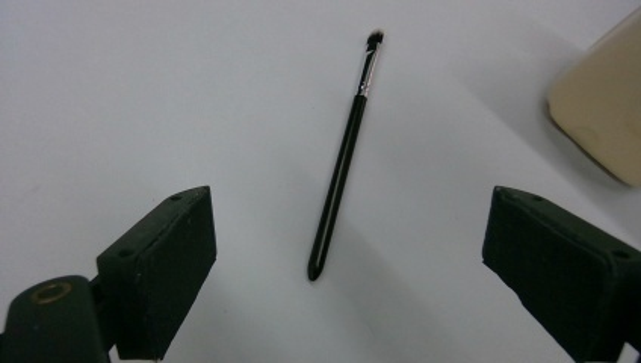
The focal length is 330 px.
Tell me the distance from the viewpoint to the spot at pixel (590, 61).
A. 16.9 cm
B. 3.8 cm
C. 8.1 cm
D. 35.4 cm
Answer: A
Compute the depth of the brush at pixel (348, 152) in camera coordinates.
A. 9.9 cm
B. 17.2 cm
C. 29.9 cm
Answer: B
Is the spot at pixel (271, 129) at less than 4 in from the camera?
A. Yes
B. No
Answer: B
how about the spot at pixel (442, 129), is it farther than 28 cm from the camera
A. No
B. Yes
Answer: A
